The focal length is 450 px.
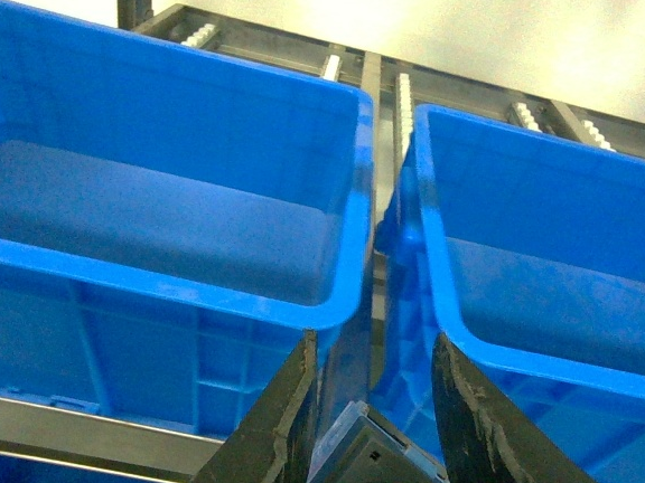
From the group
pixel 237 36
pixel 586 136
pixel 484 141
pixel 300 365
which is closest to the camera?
pixel 300 365

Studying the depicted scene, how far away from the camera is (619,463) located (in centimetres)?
28.7

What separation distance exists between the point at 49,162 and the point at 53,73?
0.101 meters

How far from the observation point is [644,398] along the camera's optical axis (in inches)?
8.96

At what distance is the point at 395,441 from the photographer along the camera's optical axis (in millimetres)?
108

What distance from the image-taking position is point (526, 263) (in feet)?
1.874

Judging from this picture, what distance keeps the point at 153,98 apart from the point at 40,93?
5.11 inches

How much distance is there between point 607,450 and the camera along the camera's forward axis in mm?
279

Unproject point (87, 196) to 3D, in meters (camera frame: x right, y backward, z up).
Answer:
(-0.260, -0.507, 0.050)

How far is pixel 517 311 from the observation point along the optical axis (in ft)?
1.672

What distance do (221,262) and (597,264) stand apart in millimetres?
477

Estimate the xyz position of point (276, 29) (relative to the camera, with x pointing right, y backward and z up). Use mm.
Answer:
(-106, -1044, 484)

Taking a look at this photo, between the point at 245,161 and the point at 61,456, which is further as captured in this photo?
the point at 245,161

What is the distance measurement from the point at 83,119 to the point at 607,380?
0.554m

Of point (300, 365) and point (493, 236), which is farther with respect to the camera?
point (493, 236)

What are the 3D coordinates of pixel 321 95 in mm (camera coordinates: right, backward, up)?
(-1, -471, 151)

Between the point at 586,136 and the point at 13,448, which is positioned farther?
the point at 586,136

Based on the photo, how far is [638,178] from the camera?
1.628ft

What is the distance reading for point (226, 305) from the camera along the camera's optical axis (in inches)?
8.60

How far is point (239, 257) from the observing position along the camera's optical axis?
1.581ft

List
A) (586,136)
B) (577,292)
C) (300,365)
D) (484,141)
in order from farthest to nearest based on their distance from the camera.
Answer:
(586,136), (577,292), (484,141), (300,365)

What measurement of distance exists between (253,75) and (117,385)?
321 mm

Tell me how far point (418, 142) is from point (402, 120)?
19.21 inches
